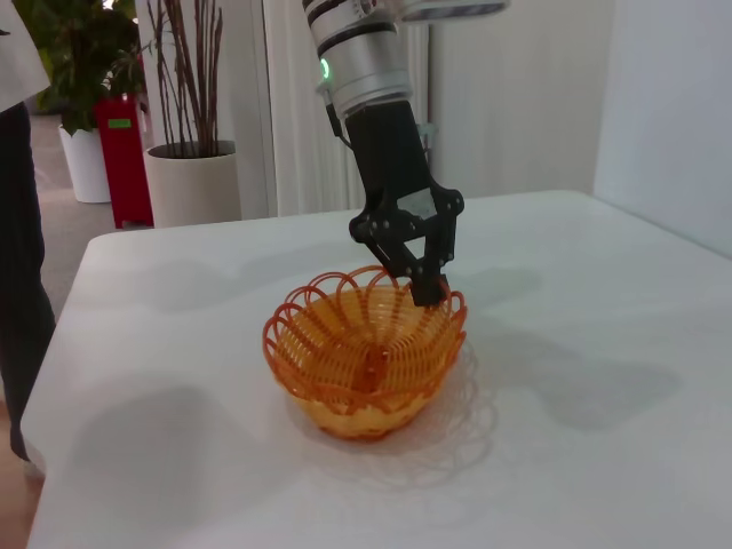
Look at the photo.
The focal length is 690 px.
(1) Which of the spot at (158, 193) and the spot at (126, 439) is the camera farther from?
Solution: The spot at (158, 193)
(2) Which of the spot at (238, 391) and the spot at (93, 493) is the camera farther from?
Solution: The spot at (238, 391)
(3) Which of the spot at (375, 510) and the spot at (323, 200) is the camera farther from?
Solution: The spot at (323, 200)
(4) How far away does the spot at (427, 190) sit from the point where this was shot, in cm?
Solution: ~44.2 cm
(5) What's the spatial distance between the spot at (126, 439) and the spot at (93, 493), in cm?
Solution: ~4.7 cm
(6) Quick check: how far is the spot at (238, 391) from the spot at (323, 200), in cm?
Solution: ~125.5 cm
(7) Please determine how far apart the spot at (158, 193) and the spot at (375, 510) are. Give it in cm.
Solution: ~207.2 cm
